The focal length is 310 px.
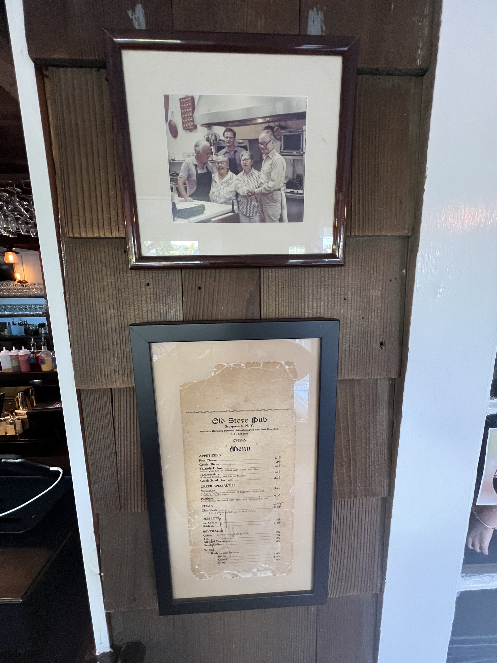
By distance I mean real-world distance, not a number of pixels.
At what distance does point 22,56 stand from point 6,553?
0.86m

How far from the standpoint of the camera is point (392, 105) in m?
0.47

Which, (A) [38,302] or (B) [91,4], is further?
(A) [38,302]

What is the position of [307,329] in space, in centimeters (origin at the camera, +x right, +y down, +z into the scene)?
(10, 0, 49)

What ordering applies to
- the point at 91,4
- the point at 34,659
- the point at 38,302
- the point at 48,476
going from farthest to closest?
the point at 38,302
the point at 48,476
the point at 34,659
the point at 91,4

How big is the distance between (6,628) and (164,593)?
10.8 inches

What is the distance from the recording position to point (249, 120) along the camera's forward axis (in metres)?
0.42

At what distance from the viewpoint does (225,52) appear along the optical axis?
41 centimetres

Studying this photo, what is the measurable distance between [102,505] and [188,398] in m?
0.26

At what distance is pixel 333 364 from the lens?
0.50 metres

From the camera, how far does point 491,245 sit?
0.49m

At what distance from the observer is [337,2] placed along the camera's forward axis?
1.40 feet

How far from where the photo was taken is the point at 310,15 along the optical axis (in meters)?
0.43

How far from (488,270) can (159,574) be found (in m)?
0.77

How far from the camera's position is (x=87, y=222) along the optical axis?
0.46 m

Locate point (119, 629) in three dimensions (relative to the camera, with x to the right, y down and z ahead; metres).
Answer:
(-0.25, 0.58, 0.60)

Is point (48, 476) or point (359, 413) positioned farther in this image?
point (48, 476)

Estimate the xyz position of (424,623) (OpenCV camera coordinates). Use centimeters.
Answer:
(35, 57, 60)

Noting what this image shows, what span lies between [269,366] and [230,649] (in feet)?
1.96

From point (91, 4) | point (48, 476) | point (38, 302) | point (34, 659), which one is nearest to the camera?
point (91, 4)

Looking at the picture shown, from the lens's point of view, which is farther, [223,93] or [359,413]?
[359,413]

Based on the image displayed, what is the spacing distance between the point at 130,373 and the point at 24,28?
1.63 ft

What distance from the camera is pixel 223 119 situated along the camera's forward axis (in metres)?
0.42
